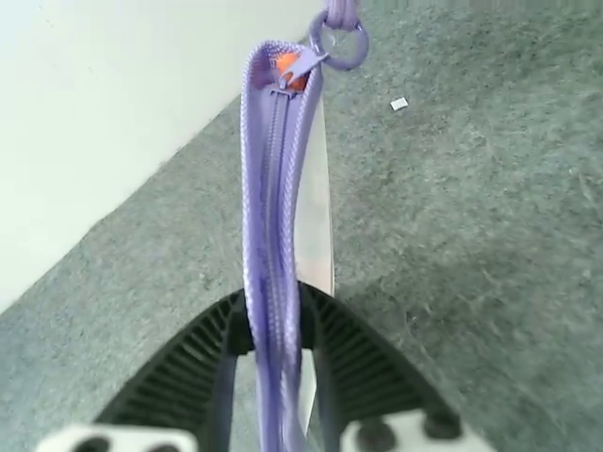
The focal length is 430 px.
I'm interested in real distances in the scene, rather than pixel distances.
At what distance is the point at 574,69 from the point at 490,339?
0.201 m

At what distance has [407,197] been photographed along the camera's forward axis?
0.975 ft

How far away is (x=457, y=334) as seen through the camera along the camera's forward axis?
0.831ft

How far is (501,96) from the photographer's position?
30.8 centimetres

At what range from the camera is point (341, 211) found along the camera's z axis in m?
0.306

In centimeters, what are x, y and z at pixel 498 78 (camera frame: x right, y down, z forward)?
(15.0, -10.5, 31.4)

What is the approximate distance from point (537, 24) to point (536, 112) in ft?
0.260

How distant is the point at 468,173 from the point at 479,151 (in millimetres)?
19

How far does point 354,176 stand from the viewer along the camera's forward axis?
314mm

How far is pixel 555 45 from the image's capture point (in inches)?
12.27

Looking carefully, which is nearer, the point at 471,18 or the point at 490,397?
the point at 490,397

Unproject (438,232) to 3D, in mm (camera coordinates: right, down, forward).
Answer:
(95, 6, 282)

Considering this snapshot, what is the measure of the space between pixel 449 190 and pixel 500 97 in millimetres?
82

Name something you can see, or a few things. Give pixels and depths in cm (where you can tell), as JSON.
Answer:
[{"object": "ring", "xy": [344, 47]}, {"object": "slider", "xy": [292, 67]}, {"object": "pouch", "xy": [274, 187]}, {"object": "small white scrap", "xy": [399, 103], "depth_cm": 32.8}]

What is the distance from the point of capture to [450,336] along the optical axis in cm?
25.3

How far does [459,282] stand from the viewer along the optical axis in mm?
266
